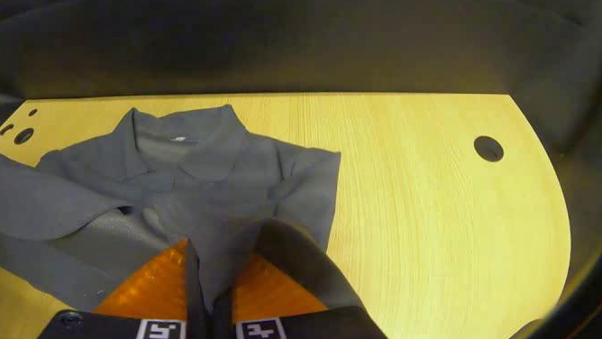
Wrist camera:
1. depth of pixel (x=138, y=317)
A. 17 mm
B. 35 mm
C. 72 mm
C. 72 mm
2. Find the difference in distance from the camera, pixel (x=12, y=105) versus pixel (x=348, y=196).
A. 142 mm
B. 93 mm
B. 93 mm
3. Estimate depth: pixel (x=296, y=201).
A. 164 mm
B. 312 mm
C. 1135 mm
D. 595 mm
B. 312 mm
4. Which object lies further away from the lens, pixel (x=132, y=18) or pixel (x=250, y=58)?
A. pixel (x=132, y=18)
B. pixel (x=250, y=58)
B. pixel (x=250, y=58)
